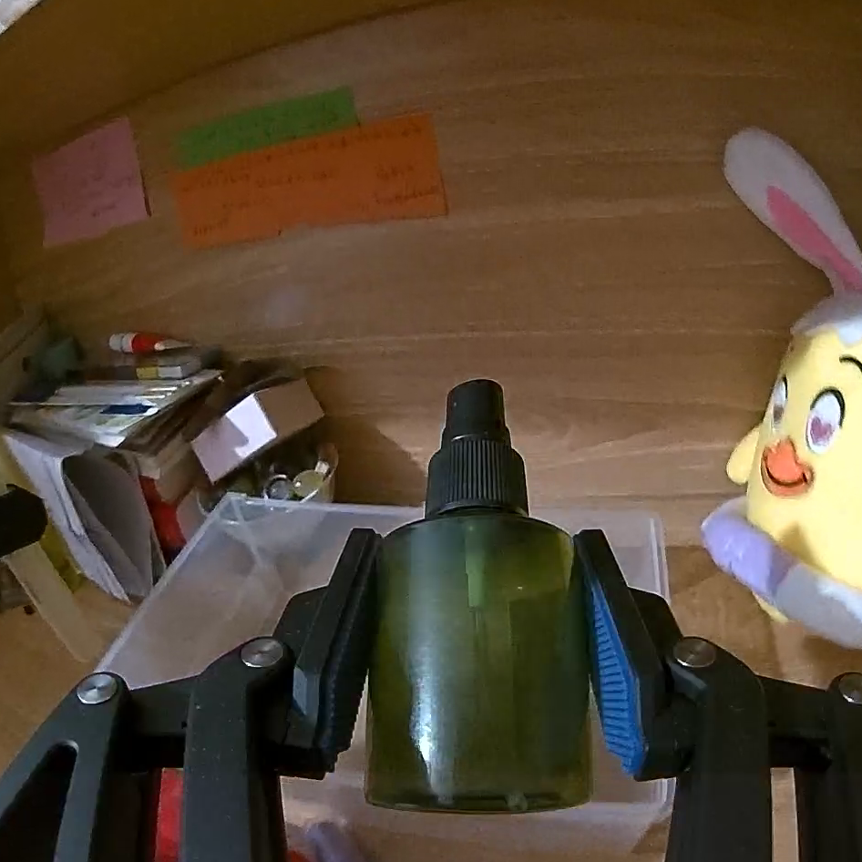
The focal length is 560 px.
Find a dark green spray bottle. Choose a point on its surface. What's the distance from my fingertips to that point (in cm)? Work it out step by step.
Where the fingertips would meet: at (476, 562), depth: about 12.9 cm
Dark green spray bottle: at (479, 669), depth: about 8.2 cm
Forward = object depth - fingertip depth = 8.2 - 12.9 = -4.7 cm
Right of the fingertips: about 0.0 cm
Down from the fingertips: about 0.5 cm
Total distance = sqrt(forward^2 + right^2 + down^2) = sqrt((-4.7)^2 + 0.0^2 + 0.5^2) = 4.7 cm
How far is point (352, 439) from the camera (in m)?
0.429
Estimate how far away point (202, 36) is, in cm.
24.3
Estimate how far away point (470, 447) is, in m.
0.118
